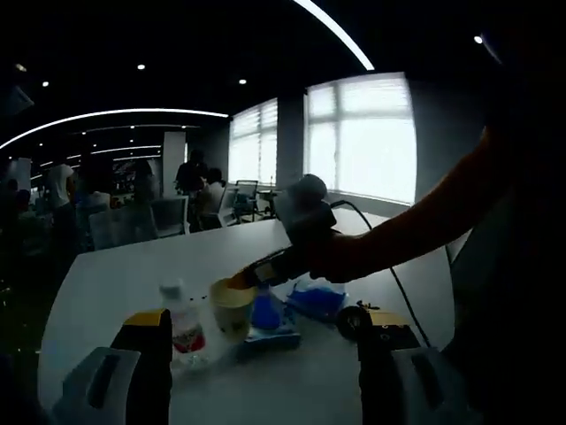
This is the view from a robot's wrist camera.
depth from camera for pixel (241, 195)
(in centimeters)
Roughly 255 cm.
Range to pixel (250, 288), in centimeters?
Close to 24 cm.
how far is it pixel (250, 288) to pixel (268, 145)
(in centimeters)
About 354 cm.
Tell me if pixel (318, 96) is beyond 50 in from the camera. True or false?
True.
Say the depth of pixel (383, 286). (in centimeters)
Pixel (383, 286) sits about 48 cm away.
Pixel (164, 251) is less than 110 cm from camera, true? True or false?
True.
